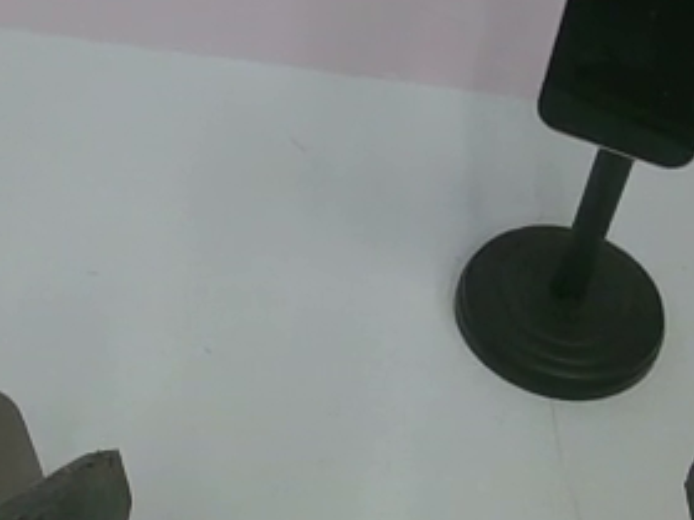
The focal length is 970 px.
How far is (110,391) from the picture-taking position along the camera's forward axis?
466 millimetres

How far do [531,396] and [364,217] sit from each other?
0.484 feet

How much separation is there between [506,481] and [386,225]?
17.4cm

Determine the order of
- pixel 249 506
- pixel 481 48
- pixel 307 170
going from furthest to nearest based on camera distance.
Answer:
pixel 481 48, pixel 307 170, pixel 249 506

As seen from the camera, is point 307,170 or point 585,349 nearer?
point 585,349

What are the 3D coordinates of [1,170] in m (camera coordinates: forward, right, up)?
(0.565, -0.193, 0.049)

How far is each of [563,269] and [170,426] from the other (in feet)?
0.691

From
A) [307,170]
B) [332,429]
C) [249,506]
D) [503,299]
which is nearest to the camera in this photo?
[249,506]

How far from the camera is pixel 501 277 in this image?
51.2 centimetres

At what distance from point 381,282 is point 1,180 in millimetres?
221

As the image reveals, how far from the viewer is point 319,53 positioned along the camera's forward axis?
0.644m

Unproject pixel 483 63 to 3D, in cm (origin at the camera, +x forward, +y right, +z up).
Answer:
(63.5, 9.0, 12.6)

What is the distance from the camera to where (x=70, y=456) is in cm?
44.0

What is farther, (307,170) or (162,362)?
(307,170)

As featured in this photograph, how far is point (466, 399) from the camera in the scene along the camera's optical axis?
18.78 inches

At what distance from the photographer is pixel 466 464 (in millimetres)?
451

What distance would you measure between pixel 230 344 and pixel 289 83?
8.56 inches

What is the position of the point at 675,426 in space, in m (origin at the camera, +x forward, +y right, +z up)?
(0.474, 0.166, -0.084)

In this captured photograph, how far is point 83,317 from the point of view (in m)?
0.497

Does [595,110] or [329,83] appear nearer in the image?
[595,110]

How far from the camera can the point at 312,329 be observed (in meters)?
0.501

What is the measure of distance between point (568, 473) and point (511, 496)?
3.2 cm

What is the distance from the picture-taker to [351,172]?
0.586 meters
